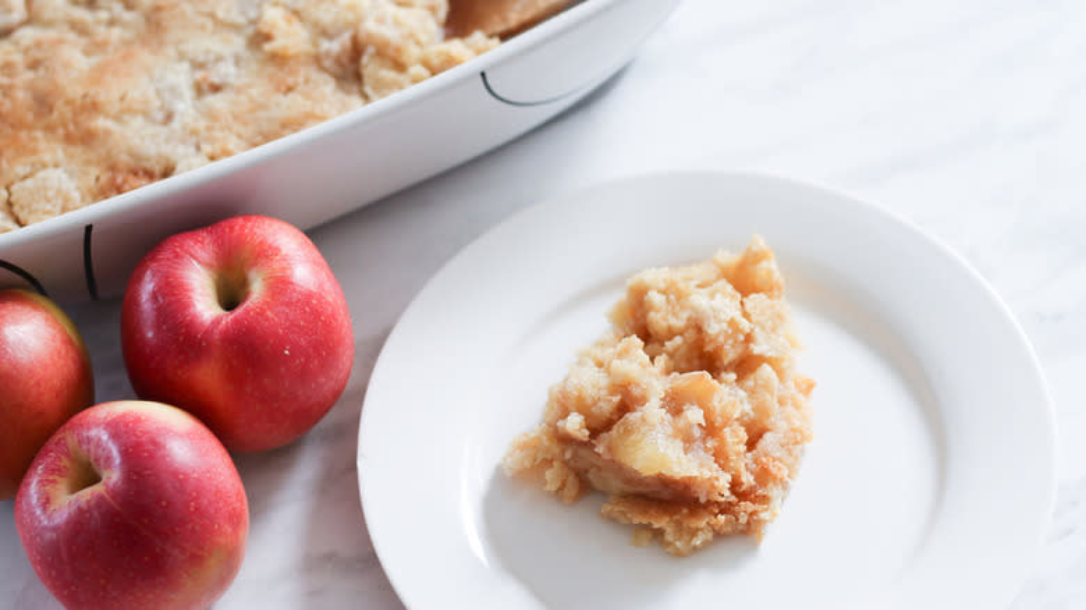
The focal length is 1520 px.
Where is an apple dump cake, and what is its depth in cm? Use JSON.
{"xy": [681, 405], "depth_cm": 44.8}
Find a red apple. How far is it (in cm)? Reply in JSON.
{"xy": [238, 330], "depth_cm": 44.8}
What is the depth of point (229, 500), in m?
0.437
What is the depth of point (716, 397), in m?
0.447
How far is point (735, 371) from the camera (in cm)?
46.8
